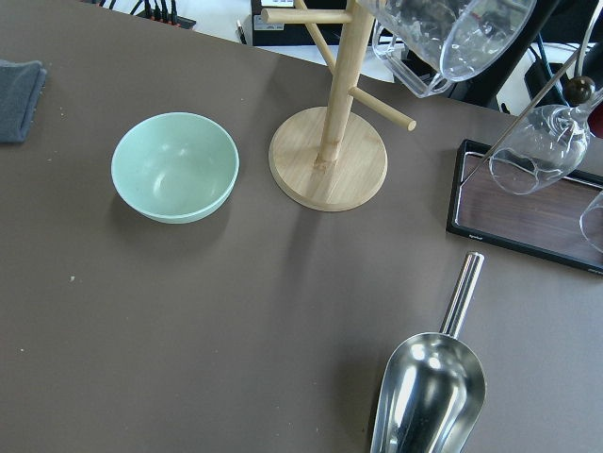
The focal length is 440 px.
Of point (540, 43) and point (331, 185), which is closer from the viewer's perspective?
point (331, 185)

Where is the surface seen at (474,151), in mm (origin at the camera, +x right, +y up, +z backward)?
(225, 96, -570)

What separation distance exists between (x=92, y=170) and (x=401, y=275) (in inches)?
15.22

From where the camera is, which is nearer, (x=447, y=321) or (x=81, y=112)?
(x=447, y=321)

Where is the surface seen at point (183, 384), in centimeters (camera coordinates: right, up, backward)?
(-11.9, -15.8, -43.3)

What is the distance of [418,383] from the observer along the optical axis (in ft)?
1.416

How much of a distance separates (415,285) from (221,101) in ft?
1.122

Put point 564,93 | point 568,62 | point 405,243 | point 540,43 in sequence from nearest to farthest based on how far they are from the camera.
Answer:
point 564,93, point 568,62, point 405,243, point 540,43

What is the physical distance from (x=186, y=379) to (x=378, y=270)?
23.7 cm

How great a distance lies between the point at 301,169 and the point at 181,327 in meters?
0.230

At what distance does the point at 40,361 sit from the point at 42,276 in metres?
0.090

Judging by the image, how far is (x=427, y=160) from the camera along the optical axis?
56.9cm

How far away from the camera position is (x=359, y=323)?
47.4 centimetres

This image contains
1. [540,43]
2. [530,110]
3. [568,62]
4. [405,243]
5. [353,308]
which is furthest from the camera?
[540,43]

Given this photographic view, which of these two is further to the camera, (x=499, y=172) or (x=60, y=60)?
(x=60, y=60)

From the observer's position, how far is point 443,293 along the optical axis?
1.628 ft

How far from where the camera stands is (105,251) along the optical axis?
0.483 metres

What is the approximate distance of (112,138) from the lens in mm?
544

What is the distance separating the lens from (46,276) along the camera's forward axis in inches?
18.35

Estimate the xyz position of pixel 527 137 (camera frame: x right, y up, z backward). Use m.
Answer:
(0.235, 0.092, -0.455)

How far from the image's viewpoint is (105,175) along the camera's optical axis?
522mm

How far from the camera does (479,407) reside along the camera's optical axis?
1.331ft

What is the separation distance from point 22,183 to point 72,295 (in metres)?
0.157
